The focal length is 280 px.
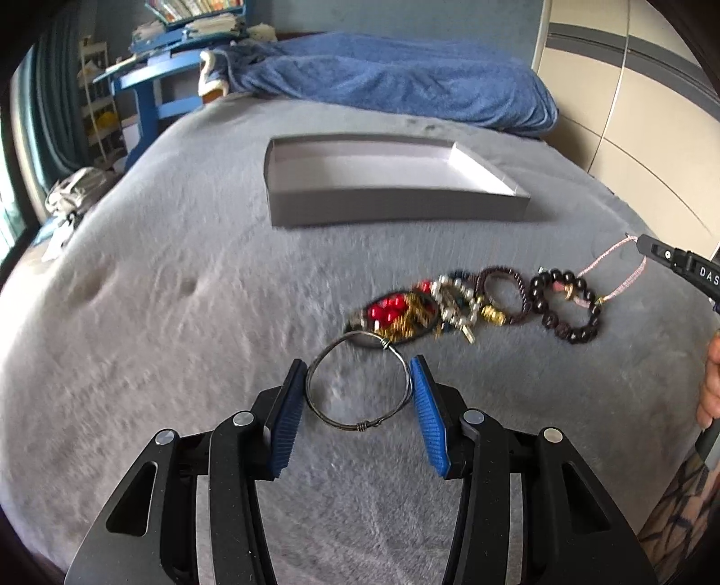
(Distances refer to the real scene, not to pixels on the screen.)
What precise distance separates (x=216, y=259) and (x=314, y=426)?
0.502ft

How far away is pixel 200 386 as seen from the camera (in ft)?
0.428

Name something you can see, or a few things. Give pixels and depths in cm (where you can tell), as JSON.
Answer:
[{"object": "blue desk", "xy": [149, 90]}, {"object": "shallow grey box", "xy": [396, 209], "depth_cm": 24.3}, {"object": "thin wire bangle", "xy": [362, 424]}, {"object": "rumpled blue blanket", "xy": [396, 85], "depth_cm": 75.7}, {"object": "pale wall panel", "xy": [652, 134]}, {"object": "pink cord", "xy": [605, 261]}]

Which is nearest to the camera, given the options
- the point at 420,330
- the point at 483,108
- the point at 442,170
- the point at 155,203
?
the point at 420,330

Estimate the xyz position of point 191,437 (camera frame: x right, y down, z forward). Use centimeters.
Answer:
(-5.4, 4.5, 6.8)

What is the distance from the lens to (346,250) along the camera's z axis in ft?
0.727

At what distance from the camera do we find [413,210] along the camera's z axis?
0.817 ft

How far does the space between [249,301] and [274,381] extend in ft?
0.206

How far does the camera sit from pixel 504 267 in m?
0.223

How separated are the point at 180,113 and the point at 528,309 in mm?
1960

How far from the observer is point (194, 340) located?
0.150 metres

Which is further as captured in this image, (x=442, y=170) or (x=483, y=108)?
(x=483, y=108)

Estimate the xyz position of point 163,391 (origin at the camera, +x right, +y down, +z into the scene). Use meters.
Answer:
(-0.113, 0.054, 0.123)

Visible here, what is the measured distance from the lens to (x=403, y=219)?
25.5 cm

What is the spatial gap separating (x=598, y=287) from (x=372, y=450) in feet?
0.996

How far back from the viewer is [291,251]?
21.5cm

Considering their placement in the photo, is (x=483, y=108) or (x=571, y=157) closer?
(x=483, y=108)

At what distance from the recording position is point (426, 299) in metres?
0.178
